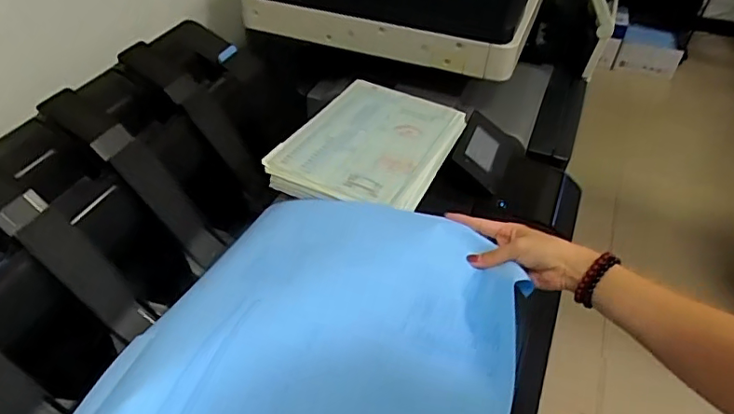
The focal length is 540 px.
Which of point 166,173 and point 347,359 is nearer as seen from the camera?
point 347,359

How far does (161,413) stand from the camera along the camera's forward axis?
511mm

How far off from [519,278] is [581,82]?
86.4 centimetres

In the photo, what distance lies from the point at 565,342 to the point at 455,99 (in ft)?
3.038

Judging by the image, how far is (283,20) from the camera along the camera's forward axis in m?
1.241

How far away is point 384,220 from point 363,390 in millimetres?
220

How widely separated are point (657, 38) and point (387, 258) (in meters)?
2.389

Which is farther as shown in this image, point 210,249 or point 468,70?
point 468,70

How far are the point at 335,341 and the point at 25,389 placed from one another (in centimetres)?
35.1

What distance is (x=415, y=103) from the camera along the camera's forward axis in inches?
36.23

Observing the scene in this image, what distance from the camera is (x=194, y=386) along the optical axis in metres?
0.532

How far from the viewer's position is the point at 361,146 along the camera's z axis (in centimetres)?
85.1

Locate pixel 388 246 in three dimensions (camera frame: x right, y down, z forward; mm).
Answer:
(27, 49, 670)

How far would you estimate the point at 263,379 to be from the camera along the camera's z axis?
54.8 centimetres

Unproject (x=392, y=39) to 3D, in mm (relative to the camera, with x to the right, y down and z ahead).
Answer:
(51, -338, 1103)

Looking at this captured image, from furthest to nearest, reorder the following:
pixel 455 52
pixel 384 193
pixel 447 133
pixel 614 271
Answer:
pixel 455 52, pixel 447 133, pixel 384 193, pixel 614 271

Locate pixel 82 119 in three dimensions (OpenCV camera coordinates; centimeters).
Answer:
(-38.9, -11.9, 72.6)

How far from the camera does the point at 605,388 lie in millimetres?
1542

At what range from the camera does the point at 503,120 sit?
129.7 cm

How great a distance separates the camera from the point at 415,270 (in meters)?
0.647

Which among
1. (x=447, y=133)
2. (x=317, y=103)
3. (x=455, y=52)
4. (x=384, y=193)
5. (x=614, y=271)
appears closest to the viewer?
(x=614, y=271)

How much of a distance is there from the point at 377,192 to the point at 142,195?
1.085 ft

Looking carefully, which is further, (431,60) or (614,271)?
(431,60)
